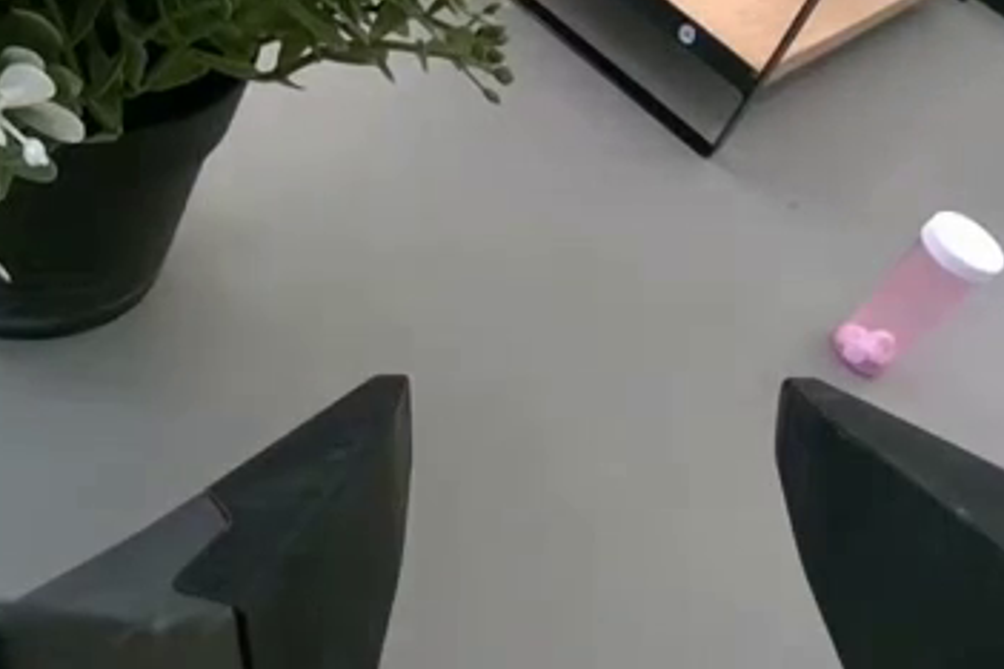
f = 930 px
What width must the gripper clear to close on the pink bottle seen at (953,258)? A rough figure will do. The pink bottle seen at (953,258) has a width of 2cm.
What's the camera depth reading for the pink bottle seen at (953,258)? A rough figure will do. The pink bottle seen at (953,258) lies at roughly 29cm from the camera.
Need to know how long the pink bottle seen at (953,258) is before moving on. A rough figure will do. Measured end to end, the pink bottle seen at (953,258) is approximately 6cm.
